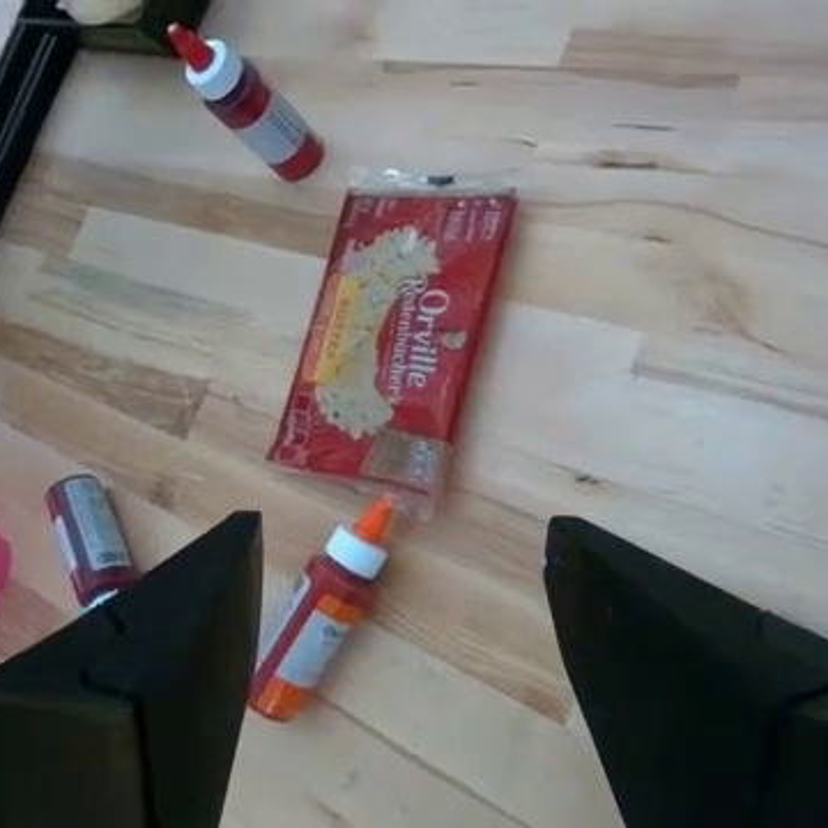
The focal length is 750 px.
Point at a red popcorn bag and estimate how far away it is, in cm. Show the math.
Position in the image: (392, 343)
Opposite edges: (352, 479), (441, 177)
Size in the image = √((441 − 352)² + (479 − 177)²) = 315 px
Actual size ≈ 17.4 cm
Depth = focal length × actual size / size in the image = 750 × 17.4 / 315 = 41.4 cm
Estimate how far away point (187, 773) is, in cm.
7.3
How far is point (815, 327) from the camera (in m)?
0.308
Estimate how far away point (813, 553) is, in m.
0.288
